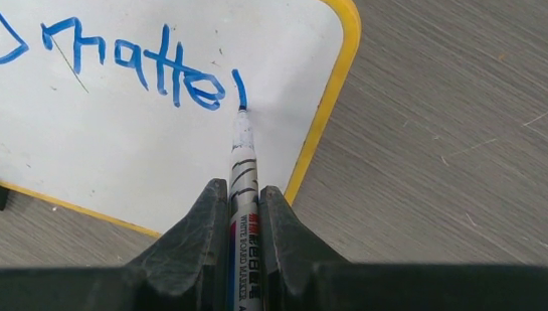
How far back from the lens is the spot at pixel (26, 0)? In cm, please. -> 17.6 centimetres
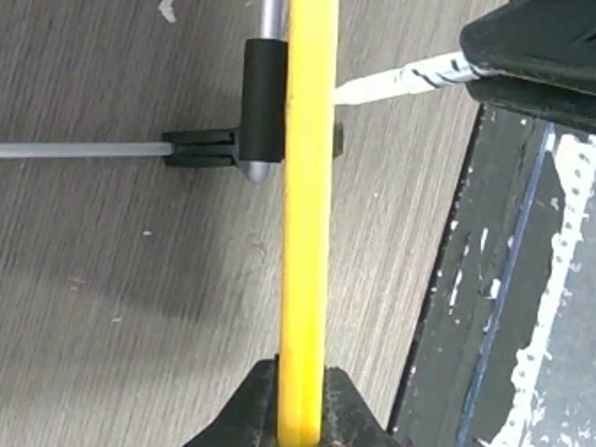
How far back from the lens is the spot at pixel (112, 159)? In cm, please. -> 27.9 centimetres
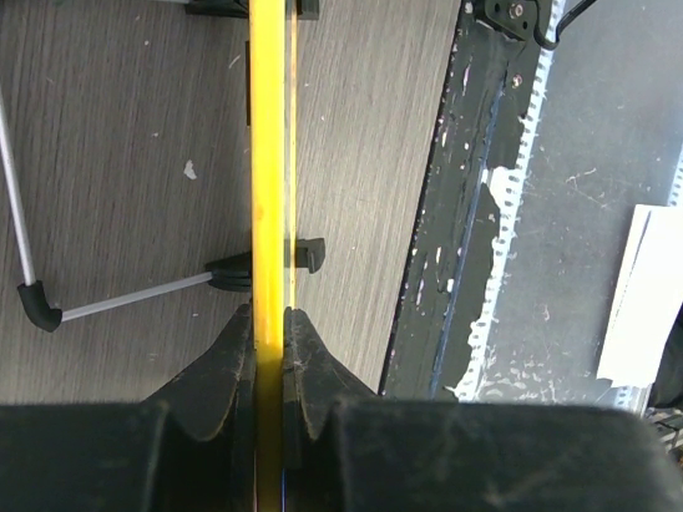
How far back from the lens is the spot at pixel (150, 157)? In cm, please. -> 26.8 centimetres
